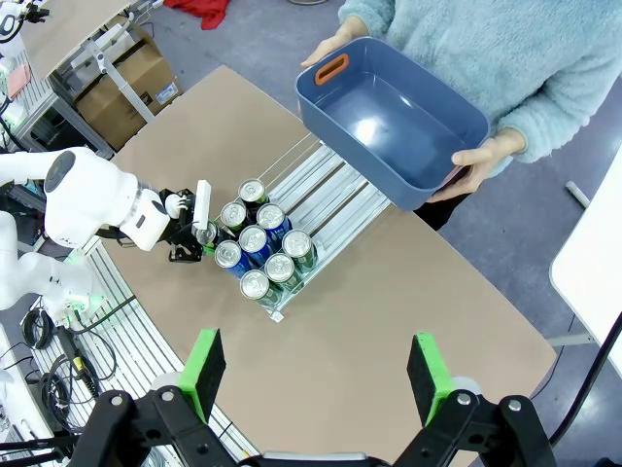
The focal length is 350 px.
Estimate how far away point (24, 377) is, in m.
0.884
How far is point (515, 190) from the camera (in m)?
1.690
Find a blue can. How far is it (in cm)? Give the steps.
Position in the image: (229, 257)
Edges: (224, 267), (241, 250)
Size in the image = sqrt((241 - 224)**2 + (267 - 250)**2) = 24 px
Real size ~ 4.4 cm
Depth = focal length * real size / size in the image = 350 * 4.4 / 24 = 64.2 cm
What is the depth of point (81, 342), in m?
0.883
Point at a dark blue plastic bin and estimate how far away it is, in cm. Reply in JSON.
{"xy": [390, 117], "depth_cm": 59.4}
